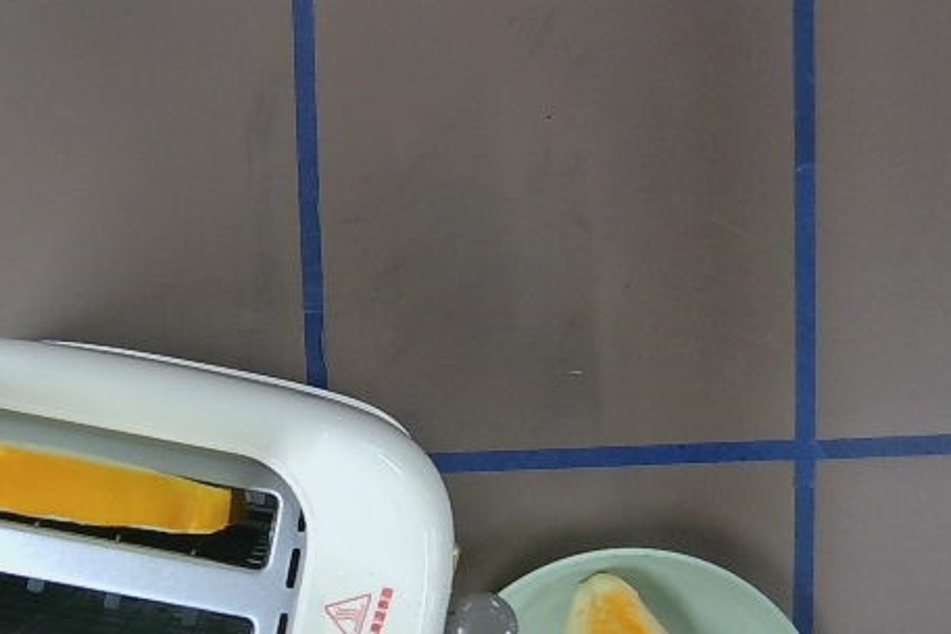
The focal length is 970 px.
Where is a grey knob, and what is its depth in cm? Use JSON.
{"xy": [480, 624], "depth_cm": 33.6}
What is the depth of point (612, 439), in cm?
47.7
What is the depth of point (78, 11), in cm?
45.9
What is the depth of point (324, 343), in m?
0.473
